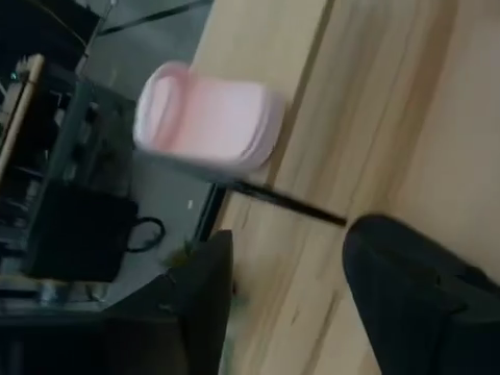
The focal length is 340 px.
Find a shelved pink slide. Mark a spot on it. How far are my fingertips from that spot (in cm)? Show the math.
Where the fingertips would meet: pixel (291, 249), depth: about 11.0 cm
Shelved pink slide: pixel (207, 117), depth: about 33.2 cm
Ahead = object depth - fingertip depth = 33.2 - 11.0 = 22.2 cm
Right of the fingertips: about -6.1 cm
Down from the fingertips: about -9.1 cm
Distance = sqrt(ahead^2 + right^2 + down^2) = sqrt(22.2^2 + (-6.1)^2 + (-9.1)^2) = 24.8 cm
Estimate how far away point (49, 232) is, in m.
2.058
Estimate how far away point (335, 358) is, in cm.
36.6
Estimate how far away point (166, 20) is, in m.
2.948
